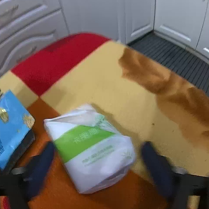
How wide must the gripper open to fit around the white-and-green tissue pack at (92, 149)? [centimetres]
roughly 5.1 cm
Report the depth value at the white-and-green tissue pack at (92, 149). [centimetres]
roughly 9.7 cm
